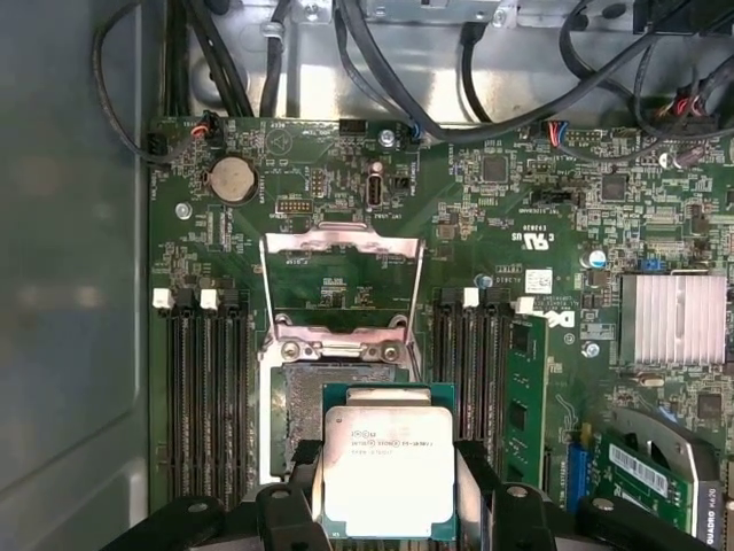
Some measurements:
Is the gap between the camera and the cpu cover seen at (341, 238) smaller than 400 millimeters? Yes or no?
Yes
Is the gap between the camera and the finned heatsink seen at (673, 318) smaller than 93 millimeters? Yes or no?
No
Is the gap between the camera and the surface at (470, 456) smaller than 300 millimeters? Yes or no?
Yes
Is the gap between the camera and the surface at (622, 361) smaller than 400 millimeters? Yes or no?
Yes
